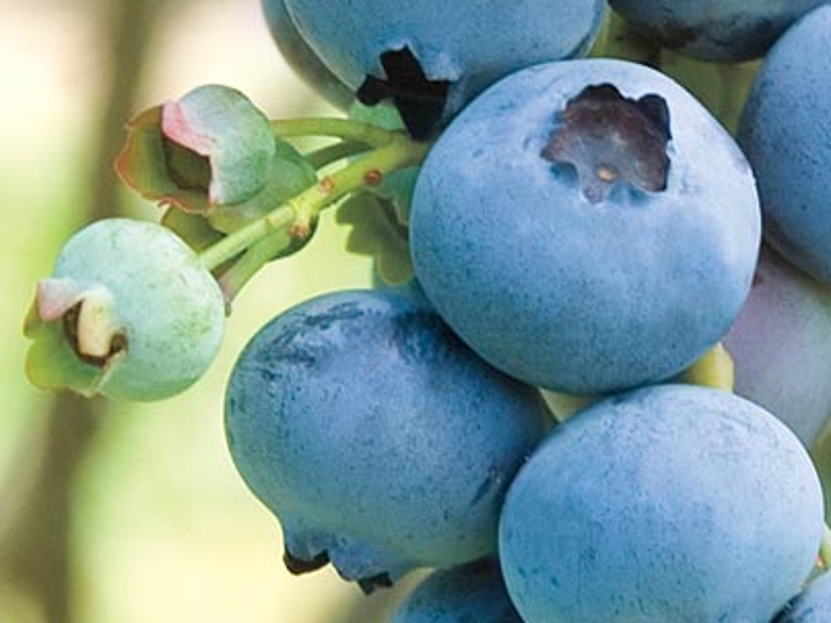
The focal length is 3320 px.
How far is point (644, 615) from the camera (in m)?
0.146
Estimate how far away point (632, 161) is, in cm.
14.8
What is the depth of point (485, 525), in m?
0.153
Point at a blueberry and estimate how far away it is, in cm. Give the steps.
Location: (586, 225)
Opposite edges: (417, 184), (751, 267)
Size in pixels = √((751 − 417)² + (267 − 184)²) = 344 px
True size ≈ 1.5 cm
Distance = focal length × true size ÷ size in pixels = 3320 × 1.5 ÷ 344 = 14.5 cm
